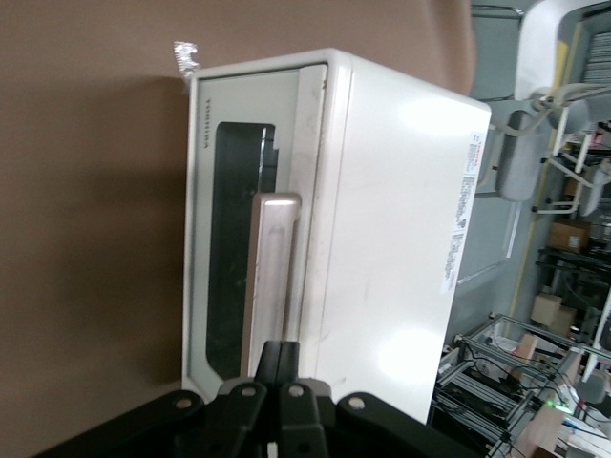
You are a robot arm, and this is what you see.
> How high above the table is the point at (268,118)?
roughly 14.6 cm
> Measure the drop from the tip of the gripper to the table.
roughly 25.0 cm
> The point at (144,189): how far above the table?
roughly 0.0 cm
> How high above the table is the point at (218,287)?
roughly 8.9 cm
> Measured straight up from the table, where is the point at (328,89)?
roughly 20.1 cm
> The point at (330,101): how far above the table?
roughly 20.4 cm
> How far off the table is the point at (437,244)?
roughly 20.9 cm
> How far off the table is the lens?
roughly 35.4 cm
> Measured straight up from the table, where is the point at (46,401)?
roughly 0.0 cm
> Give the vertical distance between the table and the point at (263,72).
roughly 13.3 cm
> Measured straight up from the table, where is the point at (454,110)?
roughly 21.0 cm
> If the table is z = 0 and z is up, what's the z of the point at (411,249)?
roughly 20.9 cm
